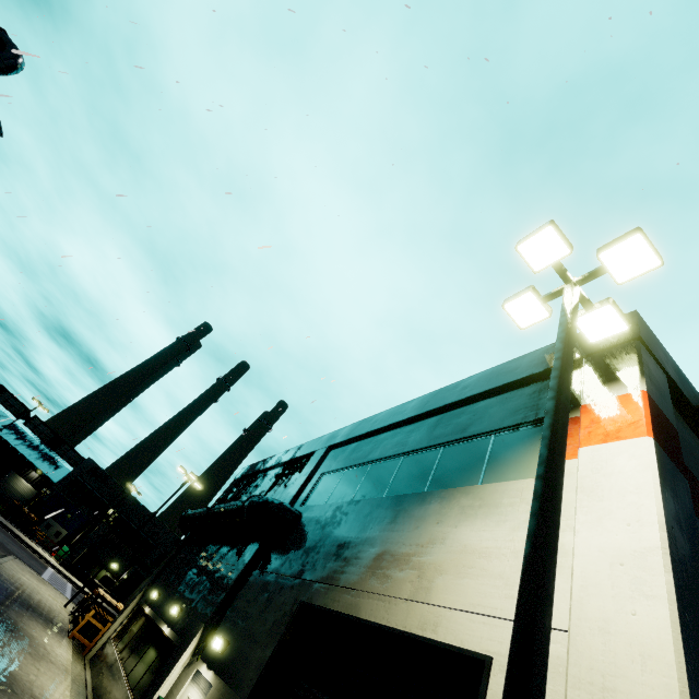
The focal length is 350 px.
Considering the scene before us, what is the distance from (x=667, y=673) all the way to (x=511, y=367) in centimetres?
641

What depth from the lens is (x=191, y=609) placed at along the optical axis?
39.4 feet

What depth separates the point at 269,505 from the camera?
38.4ft

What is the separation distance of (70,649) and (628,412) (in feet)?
72.3

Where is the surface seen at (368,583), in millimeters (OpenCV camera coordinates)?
(375, 4595, 6855)

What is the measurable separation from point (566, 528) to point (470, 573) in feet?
5.28

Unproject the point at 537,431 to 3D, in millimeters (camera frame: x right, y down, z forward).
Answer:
(3759, 1645, 6973)

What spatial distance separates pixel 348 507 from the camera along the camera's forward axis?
384 inches

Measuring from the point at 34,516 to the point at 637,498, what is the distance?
57.4 m

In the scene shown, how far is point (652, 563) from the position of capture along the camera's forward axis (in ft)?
12.2

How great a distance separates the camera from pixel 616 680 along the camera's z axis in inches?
127

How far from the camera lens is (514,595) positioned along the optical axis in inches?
185

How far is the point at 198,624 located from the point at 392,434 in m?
8.00

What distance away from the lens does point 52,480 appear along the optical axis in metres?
48.2

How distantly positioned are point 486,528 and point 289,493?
919 centimetres

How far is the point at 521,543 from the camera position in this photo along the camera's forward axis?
17.1ft

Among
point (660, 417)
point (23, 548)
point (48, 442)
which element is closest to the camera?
point (660, 417)

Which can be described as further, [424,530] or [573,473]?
[424,530]

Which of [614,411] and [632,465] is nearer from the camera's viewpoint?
[632,465]

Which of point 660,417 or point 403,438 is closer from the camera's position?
point 660,417

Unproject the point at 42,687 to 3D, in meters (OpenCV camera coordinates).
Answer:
(-8.57, 9.42, 9.74)

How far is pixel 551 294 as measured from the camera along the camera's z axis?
659 cm

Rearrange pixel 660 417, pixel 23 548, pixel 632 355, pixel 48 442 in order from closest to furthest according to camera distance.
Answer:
pixel 660 417 → pixel 632 355 → pixel 23 548 → pixel 48 442
